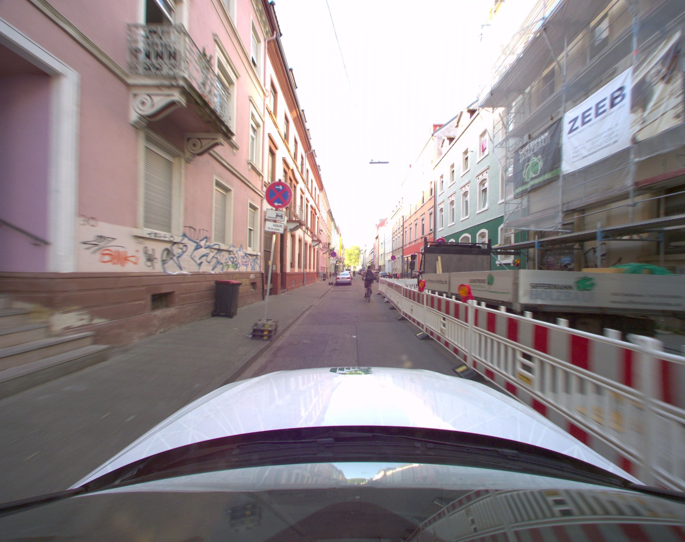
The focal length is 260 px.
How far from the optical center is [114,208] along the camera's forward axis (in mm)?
4301

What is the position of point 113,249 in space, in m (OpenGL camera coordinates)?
(-3.92, 0.33, -4.30)

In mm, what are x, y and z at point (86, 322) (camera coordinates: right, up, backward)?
(-3890, -778, -3822)

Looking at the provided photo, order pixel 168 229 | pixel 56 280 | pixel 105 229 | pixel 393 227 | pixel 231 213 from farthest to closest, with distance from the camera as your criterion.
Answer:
1. pixel 393 227
2. pixel 231 213
3. pixel 168 229
4. pixel 105 229
5. pixel 56 280

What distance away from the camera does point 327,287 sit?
22.7m

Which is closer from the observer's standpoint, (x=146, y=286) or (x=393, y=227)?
(x=146, y=286)

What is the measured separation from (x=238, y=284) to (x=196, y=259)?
1341 mm

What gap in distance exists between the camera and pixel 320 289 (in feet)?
61.3

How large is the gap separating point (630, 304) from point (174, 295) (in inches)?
333

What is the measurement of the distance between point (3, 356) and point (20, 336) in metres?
0.43

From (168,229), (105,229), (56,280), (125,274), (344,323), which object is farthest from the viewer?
(344,323)

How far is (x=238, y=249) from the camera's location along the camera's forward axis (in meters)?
9.21

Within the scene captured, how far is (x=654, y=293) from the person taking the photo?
154 inches

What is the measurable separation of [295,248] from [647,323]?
17.1m

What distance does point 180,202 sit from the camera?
5980 mm

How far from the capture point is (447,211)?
836 inches

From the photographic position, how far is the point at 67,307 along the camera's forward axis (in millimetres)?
3566

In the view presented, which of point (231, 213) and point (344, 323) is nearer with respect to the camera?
point (344, 323)

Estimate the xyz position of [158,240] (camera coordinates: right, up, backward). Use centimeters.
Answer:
(-393, 59, -535)

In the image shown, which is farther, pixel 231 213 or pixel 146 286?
pixel 231 213

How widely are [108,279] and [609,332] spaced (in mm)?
8295

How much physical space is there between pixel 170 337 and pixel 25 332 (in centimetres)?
193

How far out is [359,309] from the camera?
9.93 metres
